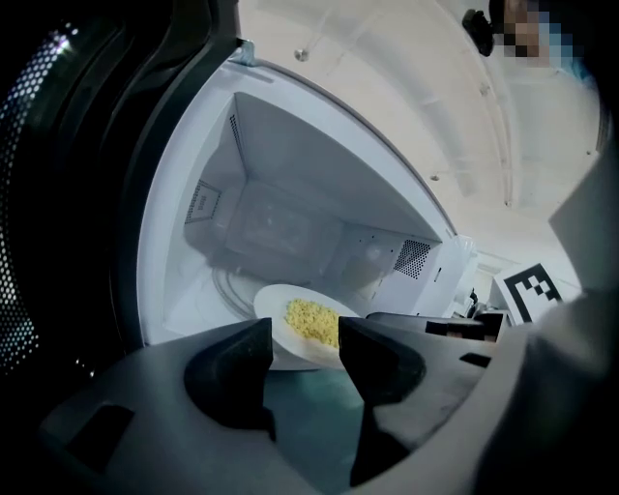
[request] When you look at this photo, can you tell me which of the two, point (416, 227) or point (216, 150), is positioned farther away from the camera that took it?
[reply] point (416, 227)
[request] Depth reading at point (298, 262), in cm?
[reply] 39.5 cm
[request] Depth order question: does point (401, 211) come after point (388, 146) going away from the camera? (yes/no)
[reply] yes
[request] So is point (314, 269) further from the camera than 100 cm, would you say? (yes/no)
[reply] no
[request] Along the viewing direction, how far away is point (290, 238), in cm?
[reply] 37.5 cm
